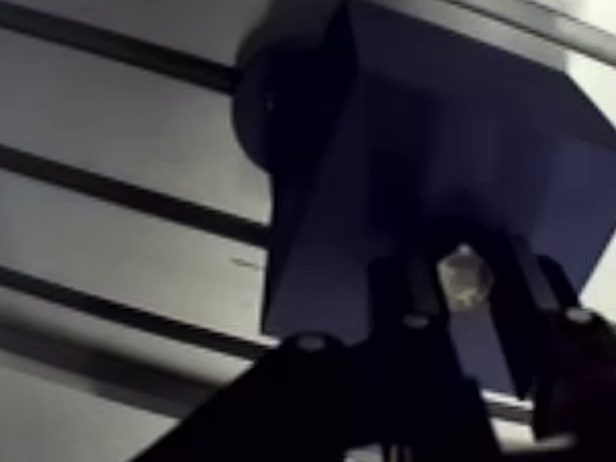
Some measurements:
[request] How do the blue block @ (453, 176) and the surface at (127, 236) compare, which is closer to the camera?
a. the blue block @ (453, 176)
b. the surface at (127, 236)
[reply] a. the blue block @ (453, 176)
[request] Is the surface at (336, 150) more than 7 cm from where the picture was taken?
a. Yes
b. No
[reply] a. Yes
[request] Between the surface at (172, 150) and the surface at (455, 90), what's closest to the camera?
a. the surface at (172, 150)
b. the surface at (455, 90)
[reply] b. the surface at (455, 90)
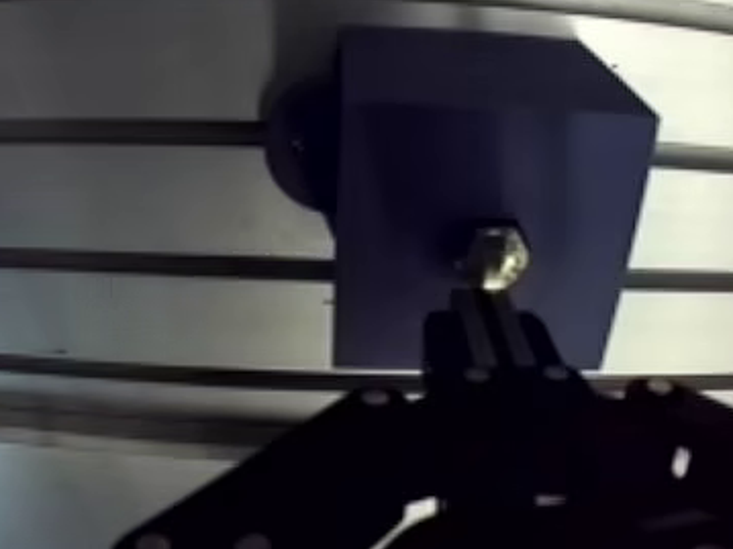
[request] How do the dark blue block @ (491, 180) and the surface at (321, 352) compare, which is closer to the camera?
a. the dark blue block @ (491, 180)
b. the surface at (321, 352)
[reply] a. the dark blue block @ (491, 180)
[request] Is the surface at (372, 125) more than 8 cm from where the picture was taken?
a. Yes
b. No
[reply] a. Yes
[request] Between the surface at (719, 88) and the surface at (576, 170), what's closest to the camera?
a. the surface at (719, 88)
b. the surface at (576, 170)
[reply] b. the surface at (576, 170)
